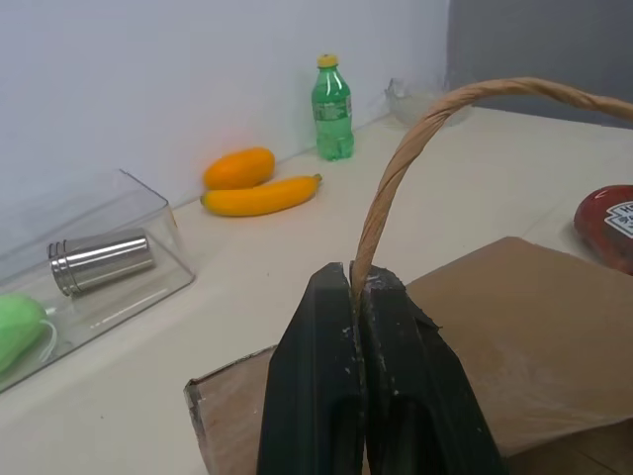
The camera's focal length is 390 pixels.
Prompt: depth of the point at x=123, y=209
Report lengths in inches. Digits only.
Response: 20.4

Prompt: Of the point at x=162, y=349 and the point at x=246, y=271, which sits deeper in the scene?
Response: point at x=246, y=271

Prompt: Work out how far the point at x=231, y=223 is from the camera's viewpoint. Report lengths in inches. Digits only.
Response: 20.4

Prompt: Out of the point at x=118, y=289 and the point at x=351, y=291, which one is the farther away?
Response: point at x=118, y=289

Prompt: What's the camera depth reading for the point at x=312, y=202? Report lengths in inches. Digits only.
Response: 21.2

